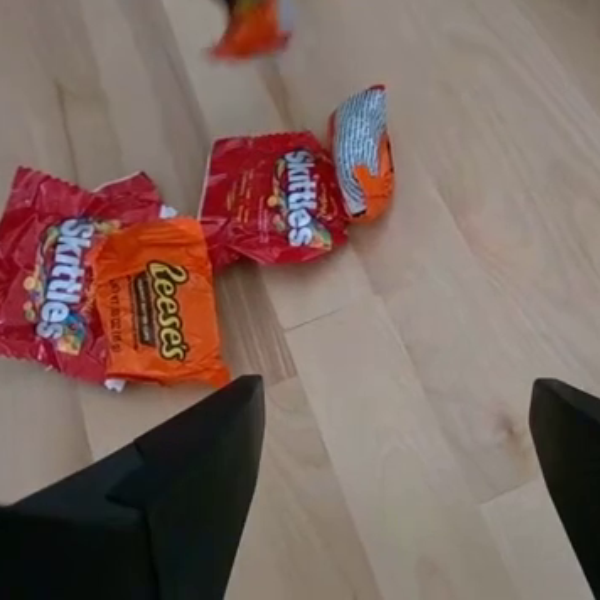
- If this image were mirrored left-to-right, would the red candy pack @ (273, 218) then be to the left or right of the orange pack @ (150, 260)?
- Left
- Which way do you tap the orange pack @ (150, 260), right or left in this view, to open the gap between it and the red candy pack @ (273, 218)?
- Left
